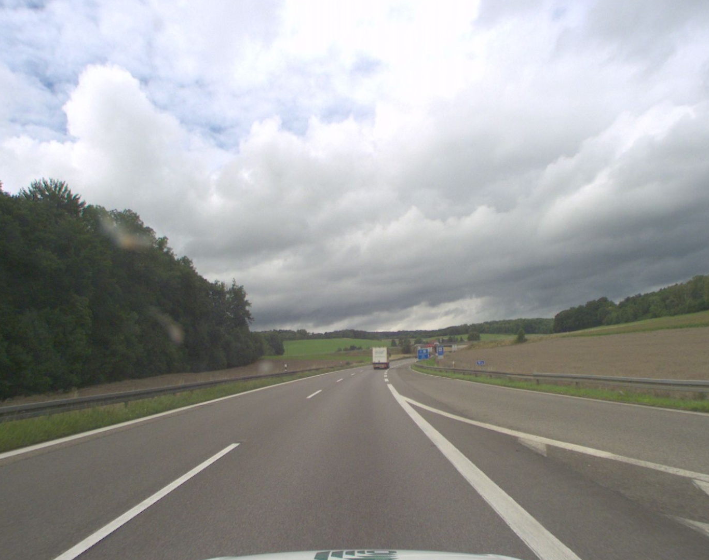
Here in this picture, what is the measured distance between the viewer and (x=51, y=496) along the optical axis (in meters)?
5.54

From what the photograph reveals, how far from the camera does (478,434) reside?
10.0 m

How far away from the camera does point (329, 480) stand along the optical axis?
6.14 meters

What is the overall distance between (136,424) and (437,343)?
42.1 meters

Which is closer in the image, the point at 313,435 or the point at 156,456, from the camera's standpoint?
the point at 156,456

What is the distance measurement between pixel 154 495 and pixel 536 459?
5.48m

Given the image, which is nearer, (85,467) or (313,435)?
(85,467)

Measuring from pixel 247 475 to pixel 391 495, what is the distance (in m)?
2.22

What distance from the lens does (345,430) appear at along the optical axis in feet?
35.1

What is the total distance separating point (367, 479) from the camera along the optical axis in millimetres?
6167

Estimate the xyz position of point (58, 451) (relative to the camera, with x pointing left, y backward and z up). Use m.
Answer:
(5.28, -8.55, -3.00)

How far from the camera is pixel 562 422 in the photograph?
37.5 ft

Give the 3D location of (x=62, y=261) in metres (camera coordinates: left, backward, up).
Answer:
(42.90, -74.63, 2.38)

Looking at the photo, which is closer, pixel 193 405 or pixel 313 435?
pixel 313 435

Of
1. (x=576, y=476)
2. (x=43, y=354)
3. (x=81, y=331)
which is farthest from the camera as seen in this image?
(x=81, y=331)

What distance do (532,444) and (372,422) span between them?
4.62 metres

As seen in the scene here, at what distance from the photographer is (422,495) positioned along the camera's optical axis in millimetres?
5391

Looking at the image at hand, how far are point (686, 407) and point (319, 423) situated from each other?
394 inches

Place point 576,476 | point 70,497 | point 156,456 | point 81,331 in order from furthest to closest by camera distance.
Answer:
point 81,331, point 156,456, point 576,476, point 70,497

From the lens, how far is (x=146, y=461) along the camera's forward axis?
7346 millimetres

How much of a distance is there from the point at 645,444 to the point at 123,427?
11279 mm

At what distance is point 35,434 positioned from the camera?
31.9 ft

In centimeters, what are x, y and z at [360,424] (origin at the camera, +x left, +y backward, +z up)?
(-15, -1178, -344)
